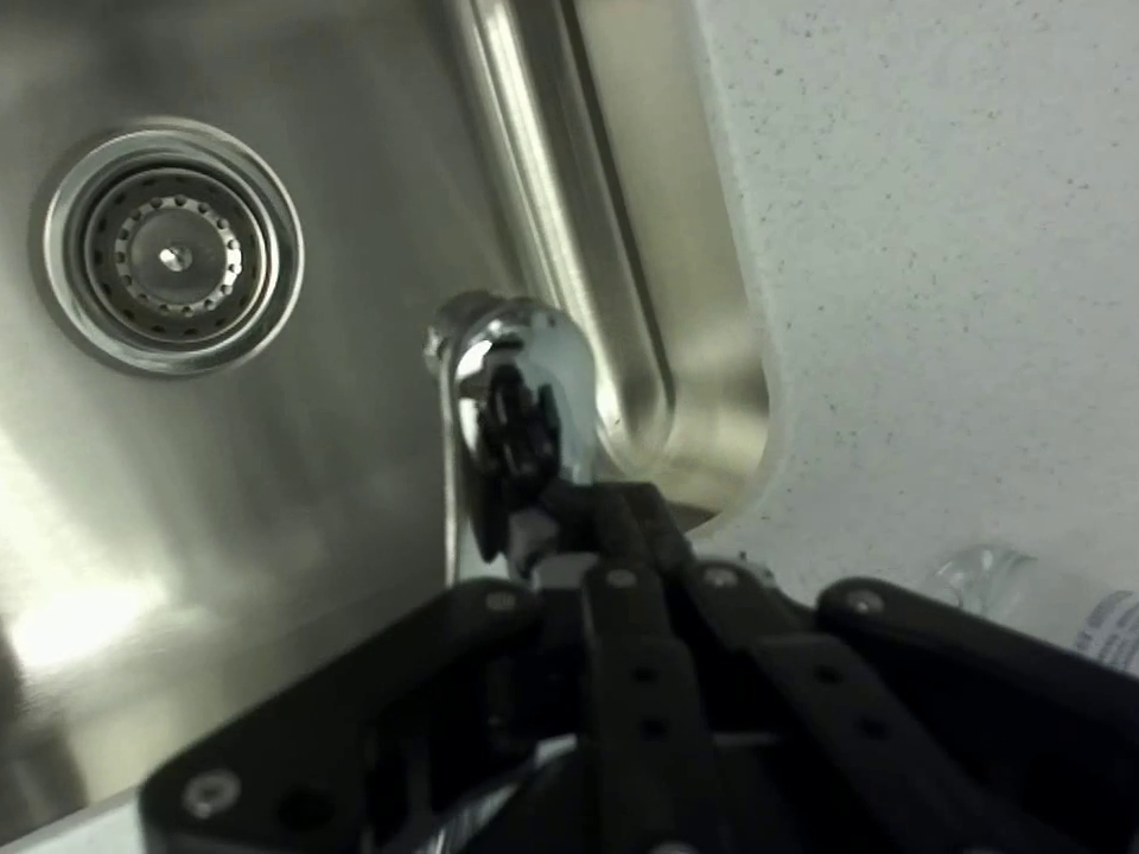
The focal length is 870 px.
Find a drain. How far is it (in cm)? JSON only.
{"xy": [173, 239], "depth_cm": 40.7}
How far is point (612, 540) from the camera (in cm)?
14.3
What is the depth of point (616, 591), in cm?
12.4
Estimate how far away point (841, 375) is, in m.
0.331
